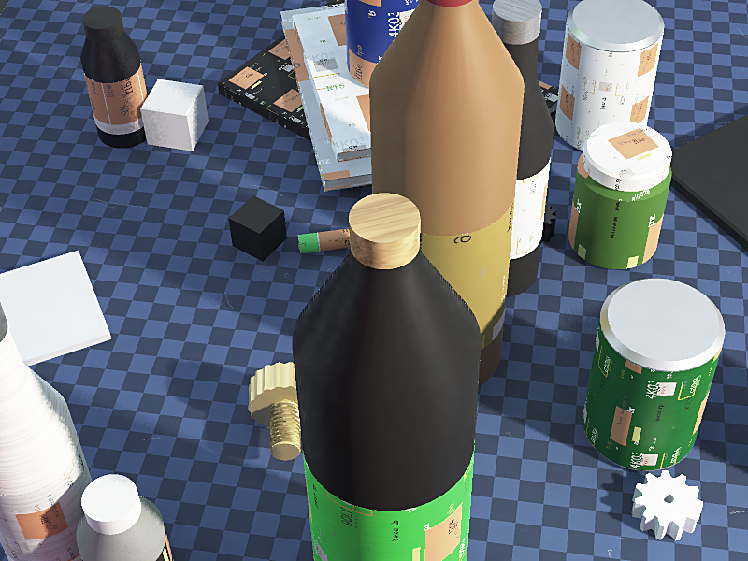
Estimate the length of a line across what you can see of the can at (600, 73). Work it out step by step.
Physical size ≈ 7.1 cm
Opposite edges: (561, 69), (653, 80)
Size in the image = √((653 - 561)² + (80 - 69)²) = 93 px
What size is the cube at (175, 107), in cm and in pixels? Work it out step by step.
Physical size ≈ 5.3 cm
Opposite edges: (169, 146), (179, 83)
Size in the image = √((179 - 169)² + (146 - 83)²) = 64 px
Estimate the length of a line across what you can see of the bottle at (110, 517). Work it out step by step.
Physical size ≈ 4.6 cm
Opposite edges: (82, 517), (161, 517)
Size in the image = 161 - 82 = 79 px
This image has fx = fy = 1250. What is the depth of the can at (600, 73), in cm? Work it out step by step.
Distance = focal length × physical size / size in the image = 1250 × 7.1 / 93 = 95.4 cm
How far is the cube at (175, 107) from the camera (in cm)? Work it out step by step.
Distance = focal length × physical size / size in the image = 1250 × 5.3 / 64 = 103.5 cm
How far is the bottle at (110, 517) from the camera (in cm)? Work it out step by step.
Distance = focal length × physical size / size in the image = 1250 × 4.6 / 79 = 72.8 cm
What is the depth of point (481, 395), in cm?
85.2
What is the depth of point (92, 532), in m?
0.679
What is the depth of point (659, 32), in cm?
94.9
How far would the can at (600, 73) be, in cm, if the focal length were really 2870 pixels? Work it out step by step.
Distance = focal length × physical size / size in the image = 2870 × 7.1 / 93 = 219.1 cm
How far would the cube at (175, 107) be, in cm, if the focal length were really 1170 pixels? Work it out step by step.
Distance = focal length × physical size / size in the image = 1170 × 5.3 / 64 = 96.9 cm
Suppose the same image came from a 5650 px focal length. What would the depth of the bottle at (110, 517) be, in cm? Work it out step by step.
Distance = focal length × physical size / size in the image = 5650 × 4.6 / 79 = 329.0 cm
